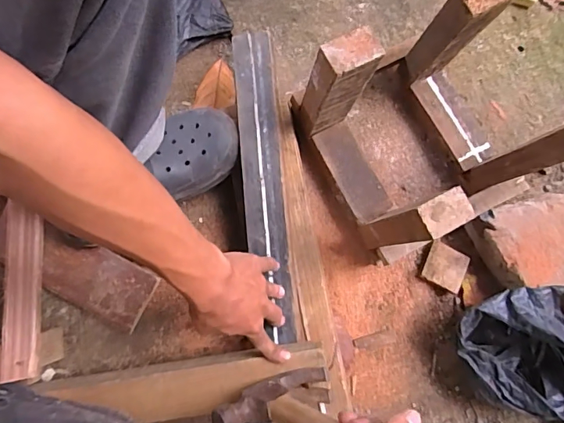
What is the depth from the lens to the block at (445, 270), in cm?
66.4
